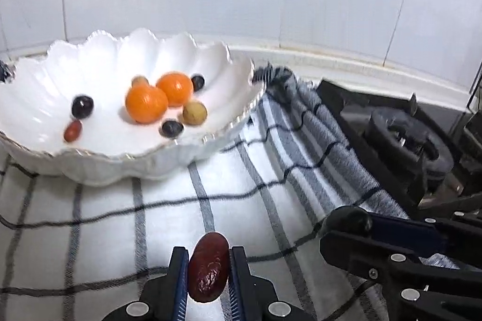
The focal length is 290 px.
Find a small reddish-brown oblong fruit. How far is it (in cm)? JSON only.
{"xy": [209, 261], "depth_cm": 11.8}
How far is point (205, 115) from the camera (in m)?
0.298
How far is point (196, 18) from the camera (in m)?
0.384
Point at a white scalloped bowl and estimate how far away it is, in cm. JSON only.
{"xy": [30, 116], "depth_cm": 26.3}
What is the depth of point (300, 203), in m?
0.240
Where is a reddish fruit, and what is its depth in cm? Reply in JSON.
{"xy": [74, 128], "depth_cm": 26.7}
